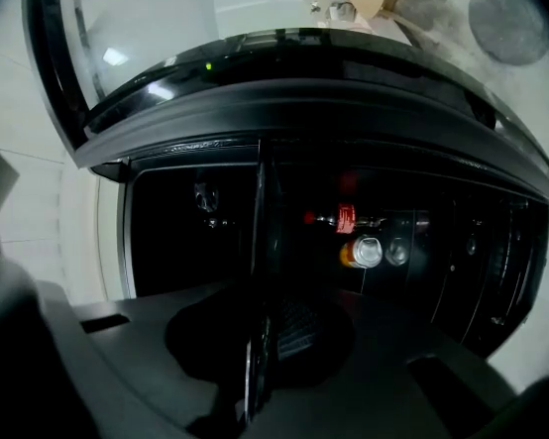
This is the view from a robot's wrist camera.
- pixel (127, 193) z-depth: 11.7 cm
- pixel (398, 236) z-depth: 25.9 cm
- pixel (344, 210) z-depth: 26.3 cm
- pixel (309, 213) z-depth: 28.5 cm
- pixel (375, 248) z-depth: 26.2 cm
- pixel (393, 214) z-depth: 25.5 cm
